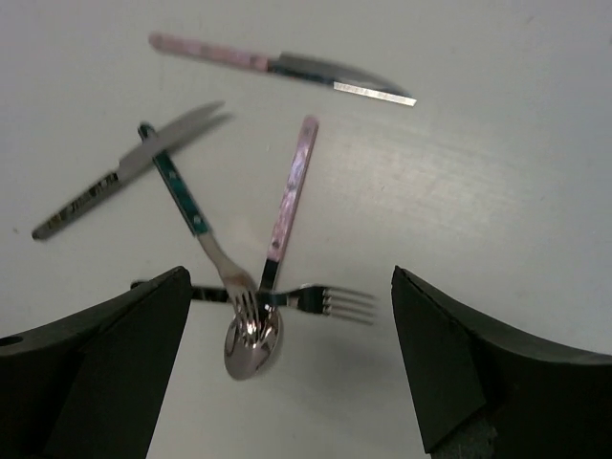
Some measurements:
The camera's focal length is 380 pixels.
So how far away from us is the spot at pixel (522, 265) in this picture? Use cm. 26 cm
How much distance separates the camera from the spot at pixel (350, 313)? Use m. 0.29 m
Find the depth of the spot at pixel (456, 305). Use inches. 4 in
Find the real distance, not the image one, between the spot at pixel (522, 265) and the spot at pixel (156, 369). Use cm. 25 cm
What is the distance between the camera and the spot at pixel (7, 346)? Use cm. 7 cm
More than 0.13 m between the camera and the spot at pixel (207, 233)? Yes
